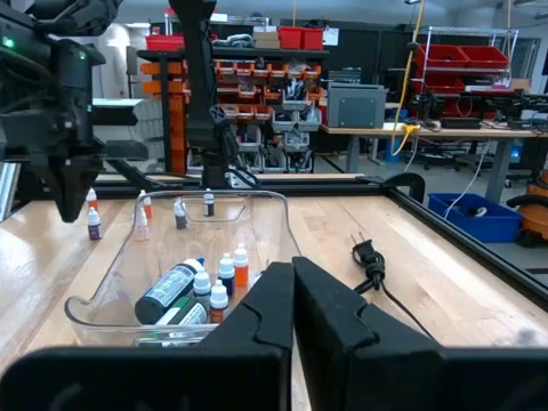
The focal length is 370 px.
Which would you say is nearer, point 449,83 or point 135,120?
point 135,120

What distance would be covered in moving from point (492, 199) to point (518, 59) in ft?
7.880

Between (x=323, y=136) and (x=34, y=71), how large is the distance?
2.484m

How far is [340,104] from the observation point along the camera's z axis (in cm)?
226.2

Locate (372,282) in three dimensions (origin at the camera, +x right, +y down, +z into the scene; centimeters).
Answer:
(11.5, 9.0, 43.6)

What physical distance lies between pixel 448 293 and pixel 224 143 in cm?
46.0

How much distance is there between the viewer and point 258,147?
225.5cm

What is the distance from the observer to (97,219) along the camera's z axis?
537 millimetres

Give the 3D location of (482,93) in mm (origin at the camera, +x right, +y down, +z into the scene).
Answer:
(1935, -1047, 3521)

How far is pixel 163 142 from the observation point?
8.252ft

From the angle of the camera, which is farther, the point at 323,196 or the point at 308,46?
the point at 308,46

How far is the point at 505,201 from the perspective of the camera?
9.504 ft

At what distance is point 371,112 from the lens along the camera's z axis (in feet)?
7.503

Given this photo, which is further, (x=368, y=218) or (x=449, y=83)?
(x=449, y=83)

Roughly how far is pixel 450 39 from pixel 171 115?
3.157 metres

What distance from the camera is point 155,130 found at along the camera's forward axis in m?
2.544

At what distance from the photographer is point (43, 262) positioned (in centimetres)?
45.9
